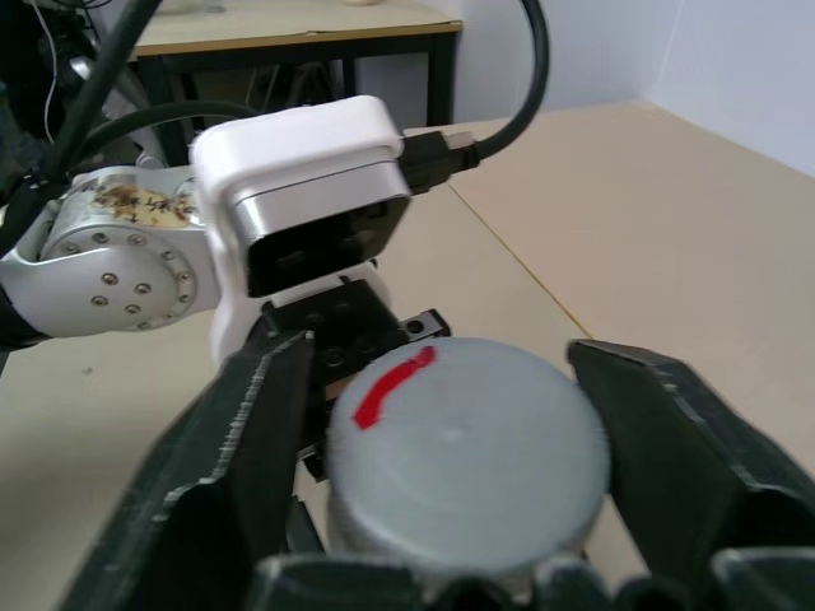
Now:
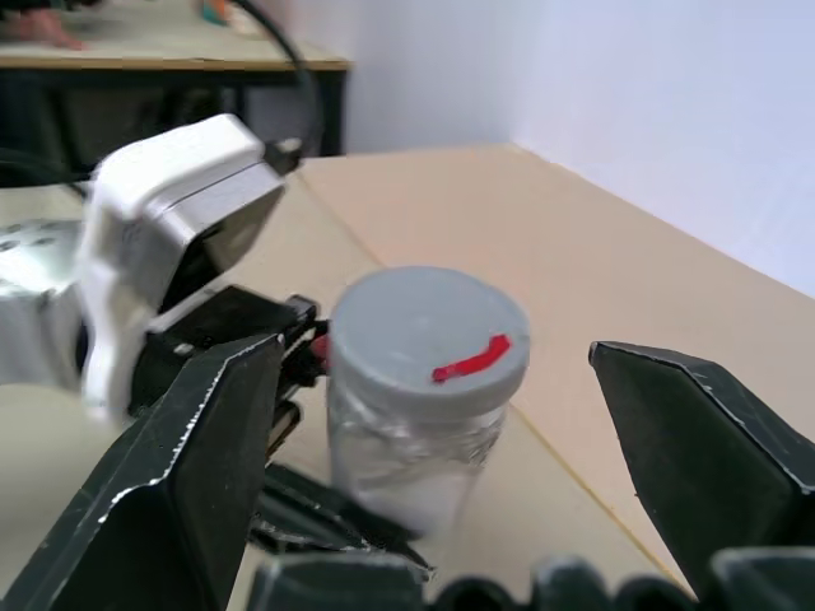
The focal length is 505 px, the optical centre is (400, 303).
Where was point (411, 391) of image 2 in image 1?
moved
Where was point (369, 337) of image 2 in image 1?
moved
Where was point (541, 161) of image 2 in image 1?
[676, 117]
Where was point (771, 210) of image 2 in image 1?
out of view
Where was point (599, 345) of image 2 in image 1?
on the gripper
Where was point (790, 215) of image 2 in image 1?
out of view
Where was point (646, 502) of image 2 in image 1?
on the gripper
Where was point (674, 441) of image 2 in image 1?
on the gripper
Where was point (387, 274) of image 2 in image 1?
moved
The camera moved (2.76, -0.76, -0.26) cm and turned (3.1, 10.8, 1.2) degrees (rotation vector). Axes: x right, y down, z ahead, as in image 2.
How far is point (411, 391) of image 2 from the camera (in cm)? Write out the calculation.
Match in image 1: it moved, so can't triangulate
Depth ≈ 10.9 cm
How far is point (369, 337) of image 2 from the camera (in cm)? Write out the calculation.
Match in image 1: it moved, so can't triangulate
Depth ≈ 11.9 cm
